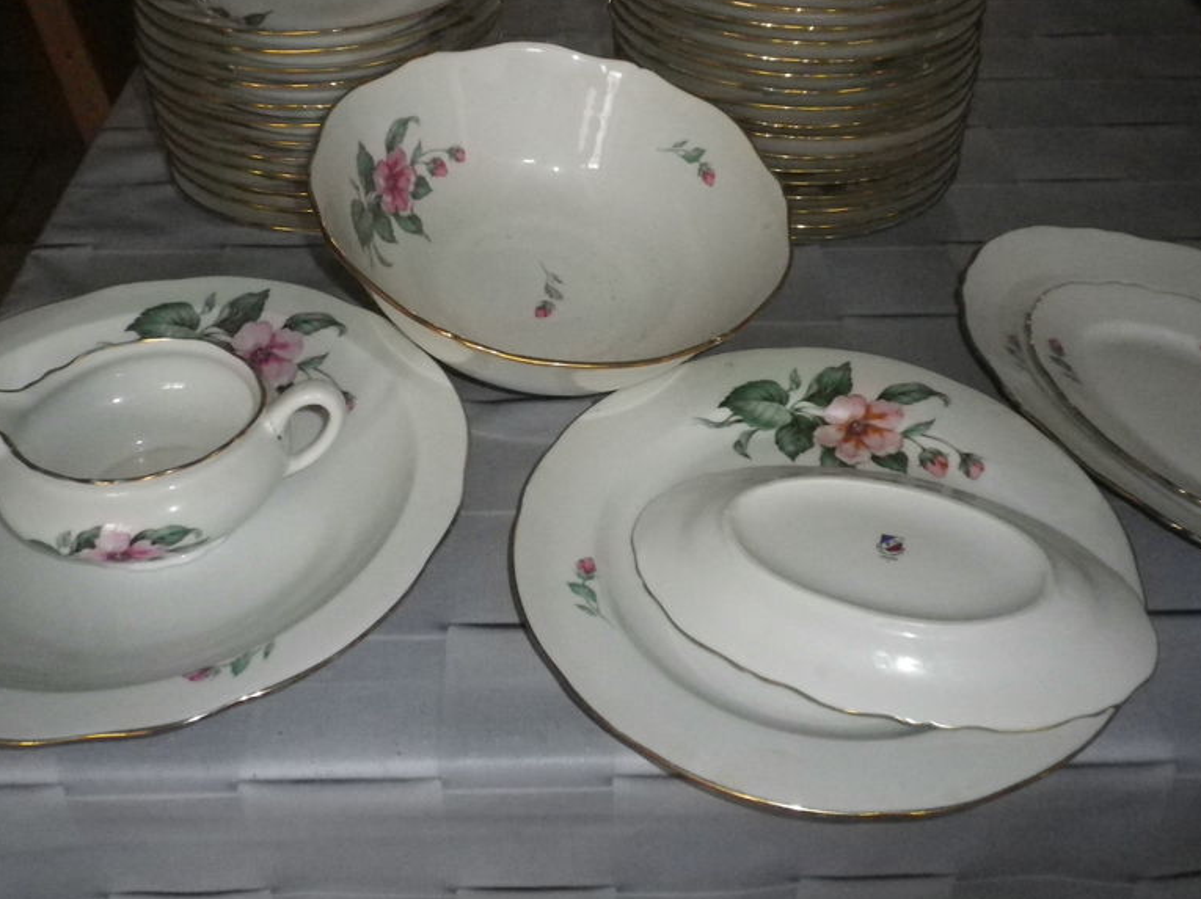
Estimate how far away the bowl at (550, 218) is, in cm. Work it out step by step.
Edges: (316, 215), (787, 215)
Actual size ≈ 26.7 cm
Size in pixels = 787 − 316 = 471 px
Focal length ≈ 1270 px
Distance from the camera = focal length × actual size / size in pixels = 1270 × 26.7 / 471 = 72.0 cm
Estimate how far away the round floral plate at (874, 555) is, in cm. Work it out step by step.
Edges: (513, 583), (1142, 583)
Actual size ≈ 31.6 cm
Size in pixels = 1142 − 513 = 629 px
Distance from the camera = focal length × actual size / size in pixels = 1270 × 31.6 / 629 = 63.8 cm
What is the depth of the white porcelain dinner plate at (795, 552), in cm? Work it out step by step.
Edges: (511, 580), (1142, 584)
Actual size ≈ 31.7 cm
Size in pixels = √((1142 − 511)² + (584 − 580)²) = 631 px
Distance from the camera = focal length × actual size / size in pixels = 1270 × 31.7 / 631 = 63.8 cm
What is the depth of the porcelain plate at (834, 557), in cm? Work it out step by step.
Edges: (512, 584), (1141, 584)
Actual size ≈ 31.6 cm
Size in pixels = 1141 − 512 = 629 px
Distance from the camera = focal length × actual size / size in pixels = 1270 × 31.6 / 629 = 63.8 cm
